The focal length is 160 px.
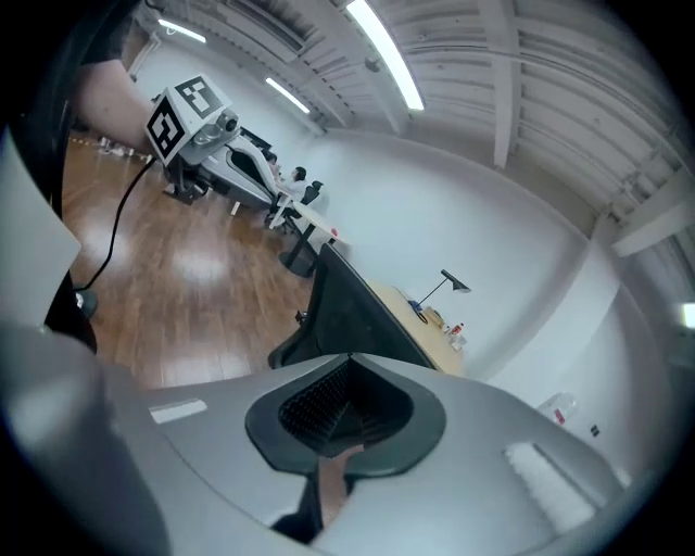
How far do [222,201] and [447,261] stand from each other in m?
3.549

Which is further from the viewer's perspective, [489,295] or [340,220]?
[340,220]

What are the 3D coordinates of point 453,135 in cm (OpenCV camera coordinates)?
(149.3, -200.3, 170.8)

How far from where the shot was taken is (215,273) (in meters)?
1.211

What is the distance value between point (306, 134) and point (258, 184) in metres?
6.029

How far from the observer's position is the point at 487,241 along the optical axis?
4.931ft

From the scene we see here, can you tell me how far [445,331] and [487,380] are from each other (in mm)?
657

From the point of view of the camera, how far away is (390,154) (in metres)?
2.427

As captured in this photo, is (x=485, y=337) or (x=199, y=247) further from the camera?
(x=485, y=337)

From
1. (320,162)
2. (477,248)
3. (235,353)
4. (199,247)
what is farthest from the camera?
(320,162)

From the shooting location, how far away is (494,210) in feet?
4.798

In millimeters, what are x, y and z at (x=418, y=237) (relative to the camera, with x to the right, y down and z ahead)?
(886, -468, 2006)

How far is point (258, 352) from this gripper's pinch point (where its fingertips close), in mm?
1191

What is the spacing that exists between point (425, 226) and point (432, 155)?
1175 millimetres

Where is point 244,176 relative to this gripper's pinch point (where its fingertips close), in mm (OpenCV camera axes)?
(-124, -174, 59)

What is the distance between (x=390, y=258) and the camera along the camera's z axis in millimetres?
2207

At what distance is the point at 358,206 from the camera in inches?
105.24

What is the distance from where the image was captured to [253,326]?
3.678 feet

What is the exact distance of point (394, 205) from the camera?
2271 millimetres

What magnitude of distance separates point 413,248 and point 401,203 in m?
0.710

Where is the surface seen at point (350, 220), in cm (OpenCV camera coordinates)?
(-0.1, -90.3, 274.2)

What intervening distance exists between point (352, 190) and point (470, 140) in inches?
81.29

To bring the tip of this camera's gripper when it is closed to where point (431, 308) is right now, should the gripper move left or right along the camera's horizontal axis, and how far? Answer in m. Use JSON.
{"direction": "right", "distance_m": 0.909}

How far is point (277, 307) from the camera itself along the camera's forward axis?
145.8 centimetres

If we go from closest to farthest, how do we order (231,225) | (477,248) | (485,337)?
(485,337) → (477,248) → (231,225)

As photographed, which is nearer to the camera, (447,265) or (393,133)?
(447,265)

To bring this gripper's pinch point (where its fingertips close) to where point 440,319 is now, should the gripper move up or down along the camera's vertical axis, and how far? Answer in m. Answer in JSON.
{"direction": "down", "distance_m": 0.450}
